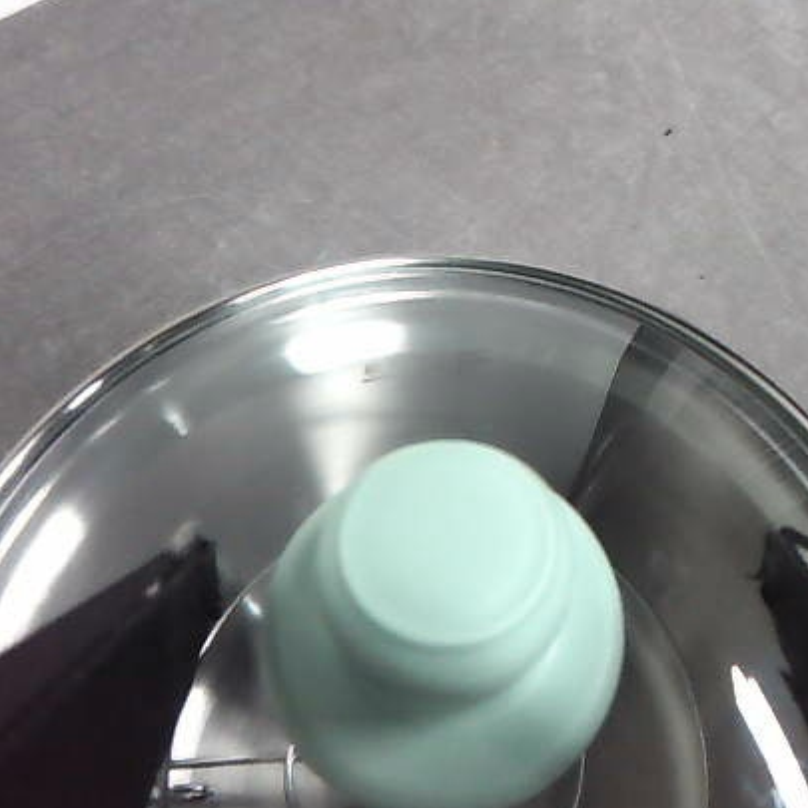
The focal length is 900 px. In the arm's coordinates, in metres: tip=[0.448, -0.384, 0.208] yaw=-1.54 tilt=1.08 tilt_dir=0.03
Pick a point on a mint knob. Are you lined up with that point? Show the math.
Mint knob: at (447, 623)
Spot straight below the gripper: (499, 561)
Offset right in the picture: about -0.006 m
Offset up in the picture: about -0.015 m
Picture right, in the arm's axes = (cos(yaw), sin(yaw)) = (cos(-1.54), sin(-1.54)) = (0.031, -1.000)
Picture up, in the arm's axes = (-sin(yaw), cos(yaw)) = (1.000, 0.031)
Move = offset right * picture right + offset up * picture up = -0.006 * (0.031, -1.000) + (-0.015) * (1.000, 0.031) = (-0.015, 0.006) m
Goal = tip + move = (0.448, -0.384) + (-0.015, 0.006) = (0.433, -0.378) m
Distance to move = sqrt((-0.015)^2 + 0.006^2) = 0.016 m
Lined up (within 0.02 m)? 0.016 < 0.02, so yes
